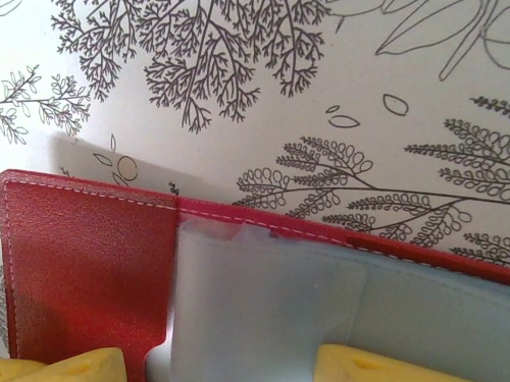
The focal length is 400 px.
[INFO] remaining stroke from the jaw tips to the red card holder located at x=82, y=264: 28 mm
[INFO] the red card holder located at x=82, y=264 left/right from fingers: 40 mm left
